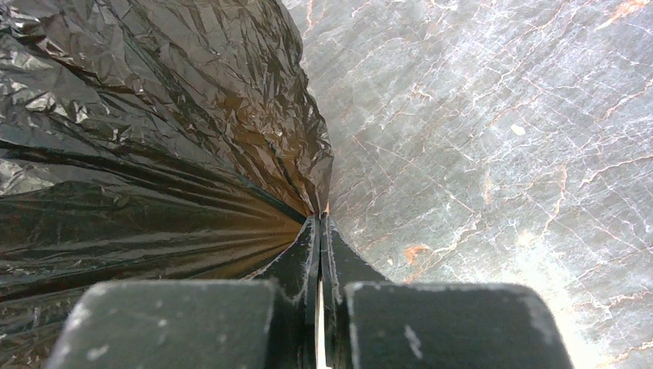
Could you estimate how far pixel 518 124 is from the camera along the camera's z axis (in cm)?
25.6

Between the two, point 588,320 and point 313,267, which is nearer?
point 313,267

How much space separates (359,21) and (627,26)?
0.708ft

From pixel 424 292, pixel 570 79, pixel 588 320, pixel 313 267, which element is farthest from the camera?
pixel 570 79

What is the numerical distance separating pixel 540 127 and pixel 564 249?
91 mm

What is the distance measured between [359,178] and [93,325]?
0.28 meters

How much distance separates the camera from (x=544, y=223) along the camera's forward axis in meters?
0.23

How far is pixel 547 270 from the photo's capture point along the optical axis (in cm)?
22.9

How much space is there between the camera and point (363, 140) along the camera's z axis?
31.2 cm

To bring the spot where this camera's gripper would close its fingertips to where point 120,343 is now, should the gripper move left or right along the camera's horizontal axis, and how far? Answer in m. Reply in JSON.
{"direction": "left", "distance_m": 0.017}

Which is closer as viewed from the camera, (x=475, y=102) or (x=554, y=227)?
(x=554, y=227)

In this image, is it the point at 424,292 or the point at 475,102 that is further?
the point at 475,102

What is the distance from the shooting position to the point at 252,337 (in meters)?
0.03

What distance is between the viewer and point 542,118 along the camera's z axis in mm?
249

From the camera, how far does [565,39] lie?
25.3 centimetres

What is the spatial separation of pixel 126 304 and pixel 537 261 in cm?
26.5

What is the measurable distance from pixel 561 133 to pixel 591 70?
0.05 m

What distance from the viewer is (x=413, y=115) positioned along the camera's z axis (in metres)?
0.29

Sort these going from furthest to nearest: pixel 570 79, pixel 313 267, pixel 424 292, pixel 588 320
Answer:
1. pixel 570 79
2. pixel 588 320
3. pixel 313 267
4. pixel 424 292

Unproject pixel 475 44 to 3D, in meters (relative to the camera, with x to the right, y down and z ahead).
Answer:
(0.129, -0.121, 0.283)

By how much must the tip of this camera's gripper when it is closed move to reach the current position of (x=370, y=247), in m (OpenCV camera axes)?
(0.041, 0.037, 0.138)

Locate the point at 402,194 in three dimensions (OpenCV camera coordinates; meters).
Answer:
(0.066, 0.008, 0.285)

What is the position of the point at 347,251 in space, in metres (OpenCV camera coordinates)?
(0.007, 0.020, 0.101)

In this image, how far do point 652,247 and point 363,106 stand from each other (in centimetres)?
23.2

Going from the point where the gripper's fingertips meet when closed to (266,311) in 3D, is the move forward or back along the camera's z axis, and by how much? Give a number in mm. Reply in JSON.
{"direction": "back", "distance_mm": 116}

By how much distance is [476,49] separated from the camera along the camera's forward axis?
0.925 feet

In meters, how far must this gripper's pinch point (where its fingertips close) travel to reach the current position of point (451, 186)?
0.16
